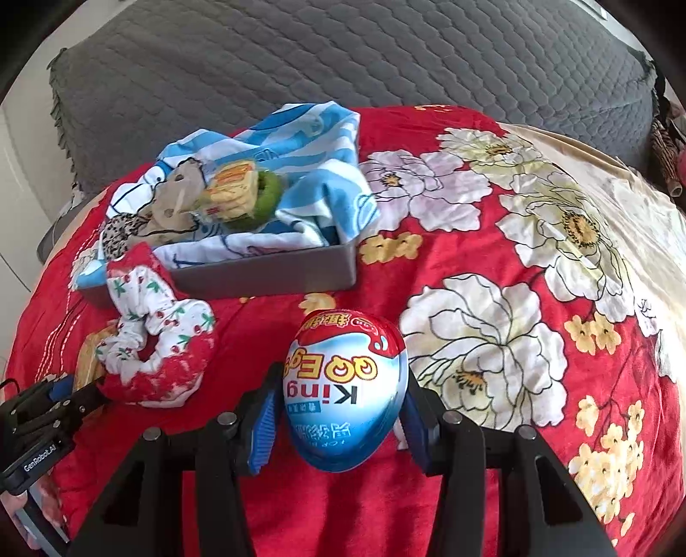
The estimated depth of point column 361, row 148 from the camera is 28 cm.
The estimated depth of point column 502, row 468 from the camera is 6 cm.
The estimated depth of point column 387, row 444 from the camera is 11 cm.
